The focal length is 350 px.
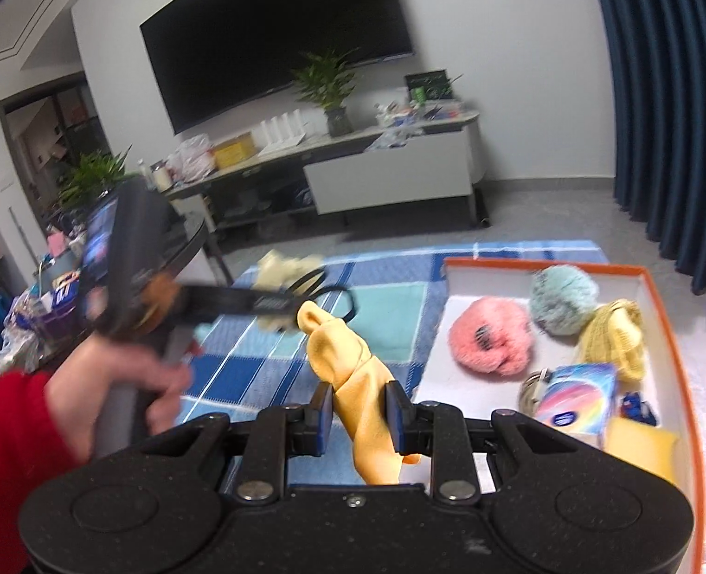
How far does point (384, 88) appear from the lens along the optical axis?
4.533 ft

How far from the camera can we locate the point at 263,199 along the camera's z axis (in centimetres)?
161.5

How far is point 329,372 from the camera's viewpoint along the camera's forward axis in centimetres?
13.3

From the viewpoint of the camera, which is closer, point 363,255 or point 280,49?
point 363,255

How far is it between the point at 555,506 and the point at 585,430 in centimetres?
16.0

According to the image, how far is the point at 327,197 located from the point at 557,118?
3.711ft

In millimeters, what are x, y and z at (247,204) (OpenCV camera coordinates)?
(-527, -415, 1644)

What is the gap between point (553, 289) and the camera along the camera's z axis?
0.886 ft

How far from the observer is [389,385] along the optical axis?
4.87 inches

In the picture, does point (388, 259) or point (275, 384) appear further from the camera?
point (388, 259)

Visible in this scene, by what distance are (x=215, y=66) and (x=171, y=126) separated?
53.3 cm

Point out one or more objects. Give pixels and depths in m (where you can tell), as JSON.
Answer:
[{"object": "orange-yellow cloth", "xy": [354, 371], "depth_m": 0.128}, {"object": "teal pom-pom", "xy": [565, 300], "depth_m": 0.252}, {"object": "red sleeve", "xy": [20, 446]}, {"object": "yellow sponge", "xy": [642, 441]}, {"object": "tissue pack", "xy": [576, 397], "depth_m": 0.185}, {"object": "pink pom-pom", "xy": [488, 334], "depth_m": 0.258}]

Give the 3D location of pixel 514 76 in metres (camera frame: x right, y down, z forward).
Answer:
(0.710, -0.949, 1.204)

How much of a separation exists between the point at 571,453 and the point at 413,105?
1.531 meters

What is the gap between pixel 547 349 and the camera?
0.279 meters

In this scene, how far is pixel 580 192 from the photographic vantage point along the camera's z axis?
1392 mm

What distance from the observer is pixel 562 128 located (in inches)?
50.16

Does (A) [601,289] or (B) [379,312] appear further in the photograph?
(B) [379,312]
